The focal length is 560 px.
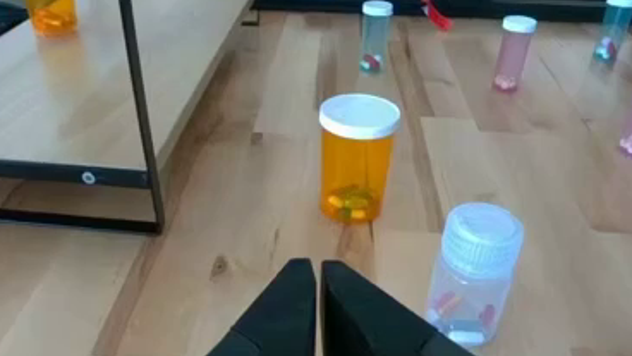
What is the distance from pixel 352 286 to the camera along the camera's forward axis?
0.300 ft

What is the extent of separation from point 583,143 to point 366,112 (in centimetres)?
17.5

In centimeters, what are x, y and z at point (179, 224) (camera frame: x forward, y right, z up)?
(30.1, -7.6, -2.6)

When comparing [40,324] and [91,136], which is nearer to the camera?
[40,324]

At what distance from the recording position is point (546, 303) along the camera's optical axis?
0.274 meters

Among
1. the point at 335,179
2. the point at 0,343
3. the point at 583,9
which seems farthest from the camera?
the point at 583,9

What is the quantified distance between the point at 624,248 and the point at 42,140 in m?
0.329

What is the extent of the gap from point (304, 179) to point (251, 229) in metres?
0.055

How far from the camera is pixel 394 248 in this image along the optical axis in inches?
11.68

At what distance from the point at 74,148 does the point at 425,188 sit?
206 mm

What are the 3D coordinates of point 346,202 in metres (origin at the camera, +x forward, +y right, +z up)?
(0.320, 0.016, -0.014)

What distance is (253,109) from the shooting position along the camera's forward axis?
0.407 m

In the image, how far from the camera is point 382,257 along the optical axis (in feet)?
0.955

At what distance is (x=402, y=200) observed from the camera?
331mm

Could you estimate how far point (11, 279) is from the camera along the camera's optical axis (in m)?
0.263

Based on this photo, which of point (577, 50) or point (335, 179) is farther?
point (577, 50)

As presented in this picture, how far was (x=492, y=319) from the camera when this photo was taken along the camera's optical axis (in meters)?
0.253

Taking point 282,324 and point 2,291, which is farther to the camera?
point 2,291

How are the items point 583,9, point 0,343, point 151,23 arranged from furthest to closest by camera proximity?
point 583,9 > point 151,23 > point 0,343

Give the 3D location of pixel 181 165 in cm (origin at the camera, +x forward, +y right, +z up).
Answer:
(34.7, -8.6, 0.8)

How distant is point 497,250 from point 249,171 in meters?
0.161

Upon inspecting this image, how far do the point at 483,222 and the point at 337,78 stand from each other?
0.242 metres

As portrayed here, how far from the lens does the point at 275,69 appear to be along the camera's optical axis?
0.465 meters
